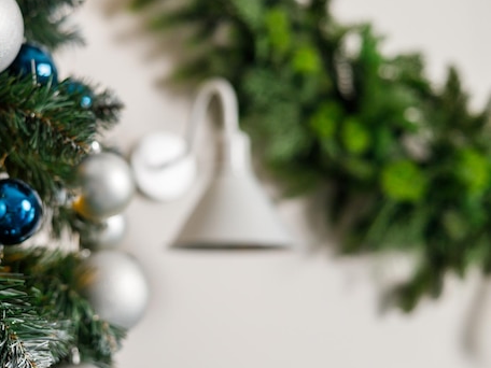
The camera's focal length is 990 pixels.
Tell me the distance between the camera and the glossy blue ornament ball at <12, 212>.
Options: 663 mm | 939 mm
663 mm
